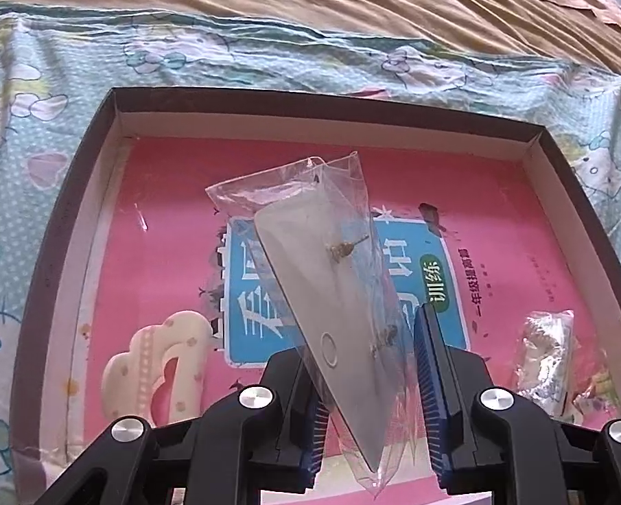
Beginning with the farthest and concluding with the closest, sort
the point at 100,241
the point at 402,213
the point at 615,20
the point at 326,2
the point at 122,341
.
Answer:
the point at 615,20 > the point at 326,2 > the point at 402,213 > the point at 100,241 > the point at 122,341

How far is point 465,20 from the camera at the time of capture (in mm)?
416

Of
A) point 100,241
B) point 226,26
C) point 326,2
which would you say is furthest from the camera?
point 326,2

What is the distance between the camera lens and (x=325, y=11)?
383 mm

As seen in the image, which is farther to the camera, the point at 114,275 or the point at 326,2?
the point at 326,2

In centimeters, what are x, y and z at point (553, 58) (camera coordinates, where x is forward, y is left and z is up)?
(39.4, -27.8, 22.5)

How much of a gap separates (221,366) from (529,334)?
0.158 m

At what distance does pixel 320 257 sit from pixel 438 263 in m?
0.156

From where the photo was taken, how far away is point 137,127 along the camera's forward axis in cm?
24.3

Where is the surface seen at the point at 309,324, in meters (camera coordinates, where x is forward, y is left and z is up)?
(0.082, 0.000, -0.014)

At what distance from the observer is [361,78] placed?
0.320m

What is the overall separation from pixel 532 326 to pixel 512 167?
141mm

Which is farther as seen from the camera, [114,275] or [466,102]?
[466,102]

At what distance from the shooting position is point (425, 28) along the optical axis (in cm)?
39.8

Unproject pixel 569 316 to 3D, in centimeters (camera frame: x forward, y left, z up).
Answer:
(20.0, -14.0, -3.8)

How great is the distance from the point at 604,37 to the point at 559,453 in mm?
732

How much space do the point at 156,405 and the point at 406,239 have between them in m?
0.158

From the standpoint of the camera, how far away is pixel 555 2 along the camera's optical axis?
543 millimetres

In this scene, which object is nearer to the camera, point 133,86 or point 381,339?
point 381,339

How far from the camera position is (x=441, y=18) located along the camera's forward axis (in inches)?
16.07

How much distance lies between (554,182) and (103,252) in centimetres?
29.2

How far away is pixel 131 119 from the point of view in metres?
0.238

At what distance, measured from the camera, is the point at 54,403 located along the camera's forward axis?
0.151 m
